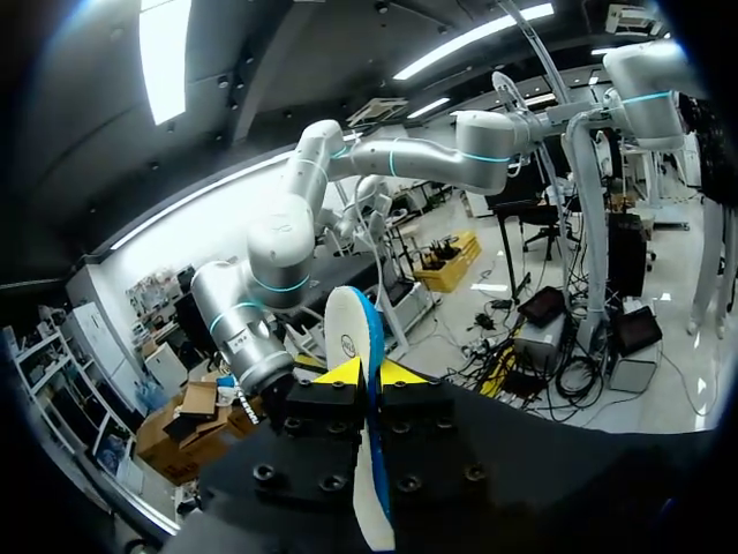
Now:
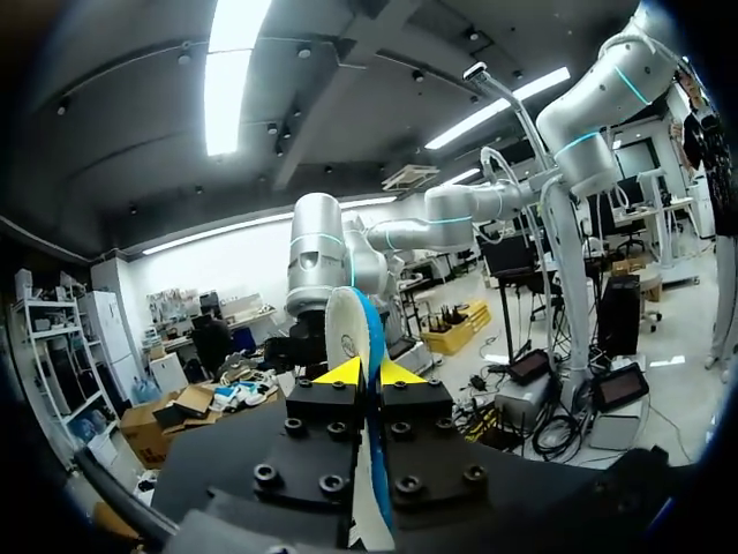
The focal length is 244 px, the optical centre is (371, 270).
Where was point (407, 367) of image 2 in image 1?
[408, 311]
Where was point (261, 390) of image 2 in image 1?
hidden
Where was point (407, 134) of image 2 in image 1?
[370, 68]
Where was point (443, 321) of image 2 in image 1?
[436, 257]
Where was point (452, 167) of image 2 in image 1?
[421, 98]
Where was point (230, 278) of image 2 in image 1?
[204, 246]
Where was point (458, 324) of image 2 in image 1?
[451, 259]
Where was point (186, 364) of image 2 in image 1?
[179, 349]
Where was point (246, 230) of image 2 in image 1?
[212, 193]
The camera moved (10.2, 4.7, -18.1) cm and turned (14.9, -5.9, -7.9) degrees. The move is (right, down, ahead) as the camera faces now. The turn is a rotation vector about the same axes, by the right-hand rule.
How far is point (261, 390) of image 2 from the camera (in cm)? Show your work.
Same point in image 1: hidden, so can't triangulate
Depth by eye ≈ 121.4 cm
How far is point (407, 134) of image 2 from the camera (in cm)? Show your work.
Same point in image 1: (370, 68)
Lens distortion: too large to triangulate
Depth by eye ≈ 429.4 cm
